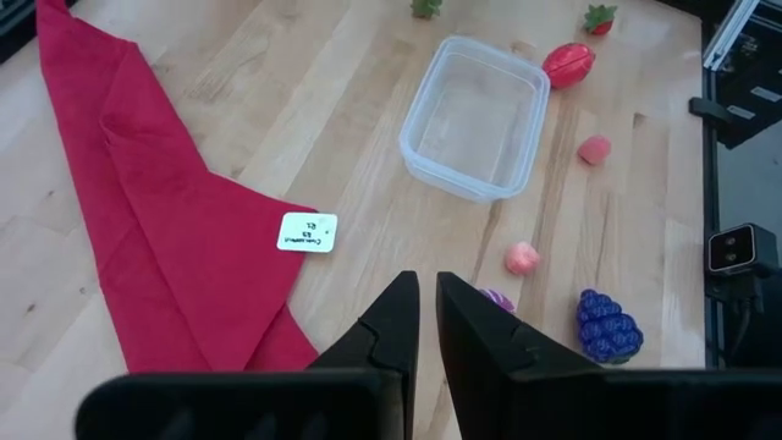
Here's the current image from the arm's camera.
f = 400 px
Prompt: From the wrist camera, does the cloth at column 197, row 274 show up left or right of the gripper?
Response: left

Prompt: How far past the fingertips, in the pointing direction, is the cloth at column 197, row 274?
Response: 7.2 in

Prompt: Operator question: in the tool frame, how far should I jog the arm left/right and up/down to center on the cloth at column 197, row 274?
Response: left: 6.6 in and down: 3.5 in

